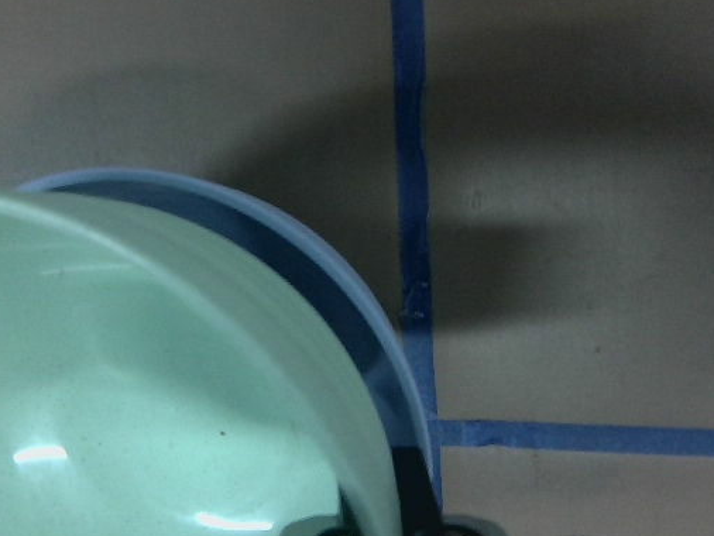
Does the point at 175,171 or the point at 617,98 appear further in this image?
the point at 175,171

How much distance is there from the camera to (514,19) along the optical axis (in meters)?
0.20

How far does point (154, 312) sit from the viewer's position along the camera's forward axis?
0.649ft

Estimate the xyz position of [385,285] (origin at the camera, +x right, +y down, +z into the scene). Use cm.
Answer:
(1.0, 0.6, 22.2)

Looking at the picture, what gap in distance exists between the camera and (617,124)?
0.658ft

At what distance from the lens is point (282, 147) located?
216 millimetres

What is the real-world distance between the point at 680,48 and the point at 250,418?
0.17 metres

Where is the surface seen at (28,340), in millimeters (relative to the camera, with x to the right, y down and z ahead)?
(-97, 21, 189)

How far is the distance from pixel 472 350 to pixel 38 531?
0.15 metres

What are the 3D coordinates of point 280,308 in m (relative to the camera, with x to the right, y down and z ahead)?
(-0.017, 0.009, 0.142)

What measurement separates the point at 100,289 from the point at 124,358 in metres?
0.02

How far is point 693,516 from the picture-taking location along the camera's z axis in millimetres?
226

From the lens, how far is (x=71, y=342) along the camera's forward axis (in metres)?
0.20

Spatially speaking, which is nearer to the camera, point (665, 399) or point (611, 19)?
point (611, 19)

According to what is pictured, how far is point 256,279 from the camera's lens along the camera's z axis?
0.15 meters

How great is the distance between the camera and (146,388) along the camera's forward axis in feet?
0.66

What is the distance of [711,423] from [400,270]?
112mm

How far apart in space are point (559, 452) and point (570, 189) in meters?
0.09

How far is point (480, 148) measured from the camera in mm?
208

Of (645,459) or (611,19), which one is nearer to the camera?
(611,19)

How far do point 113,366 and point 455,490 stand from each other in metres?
0.13
